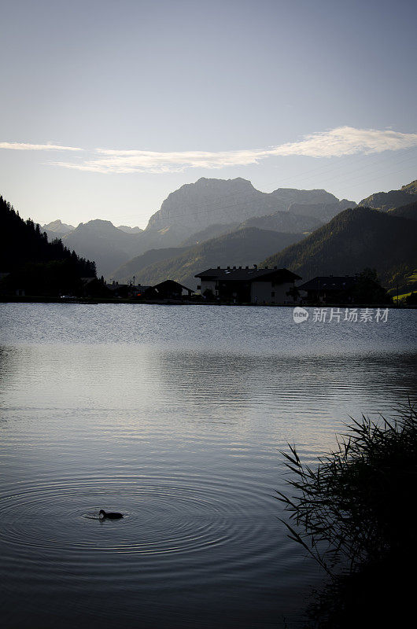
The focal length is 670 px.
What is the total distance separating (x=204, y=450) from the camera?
52.4 feet

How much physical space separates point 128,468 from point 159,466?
661 millimetres

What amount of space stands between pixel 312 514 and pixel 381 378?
20987 millimetres

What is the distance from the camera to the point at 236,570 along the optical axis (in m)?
9.02

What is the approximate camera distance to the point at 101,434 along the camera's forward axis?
17609 mm

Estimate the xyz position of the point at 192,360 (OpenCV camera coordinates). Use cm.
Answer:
(-94, 269, 3897)

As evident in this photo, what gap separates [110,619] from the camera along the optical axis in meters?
7.63

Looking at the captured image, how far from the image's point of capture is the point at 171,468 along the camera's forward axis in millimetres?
14180

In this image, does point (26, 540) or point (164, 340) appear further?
point (164, 340)

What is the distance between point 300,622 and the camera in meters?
7.57

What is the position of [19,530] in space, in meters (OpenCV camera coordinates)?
(-2.91, 3.32, 10.27)

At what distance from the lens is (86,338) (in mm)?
58000

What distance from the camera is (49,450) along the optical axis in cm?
1568

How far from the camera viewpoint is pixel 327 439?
16859 mm

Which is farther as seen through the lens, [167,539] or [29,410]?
[29,410]

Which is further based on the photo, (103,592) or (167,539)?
(167,539)

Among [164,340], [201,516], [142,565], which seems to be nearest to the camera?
[142,565]

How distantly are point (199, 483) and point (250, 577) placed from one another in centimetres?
435

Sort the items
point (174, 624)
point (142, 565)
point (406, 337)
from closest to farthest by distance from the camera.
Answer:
point (174, 624) → point (142, 565) → point (406, 337)

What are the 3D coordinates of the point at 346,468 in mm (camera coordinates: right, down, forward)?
(1934, 2154, 9352)

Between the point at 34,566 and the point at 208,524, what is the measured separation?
299 cm

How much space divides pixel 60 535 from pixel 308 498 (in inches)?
170

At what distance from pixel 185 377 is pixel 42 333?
3555 centimetres
